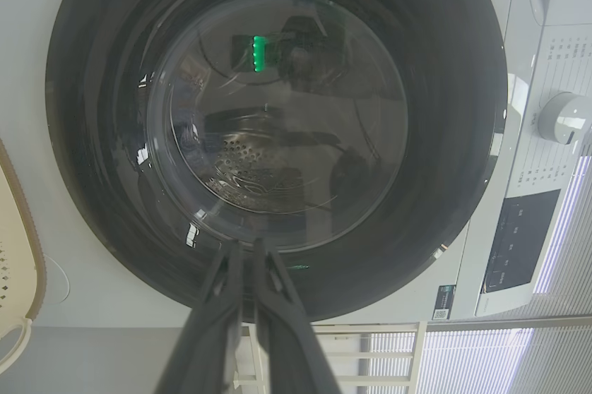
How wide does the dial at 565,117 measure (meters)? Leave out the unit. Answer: 0.059
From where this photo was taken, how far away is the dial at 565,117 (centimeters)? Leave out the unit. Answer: 40.1
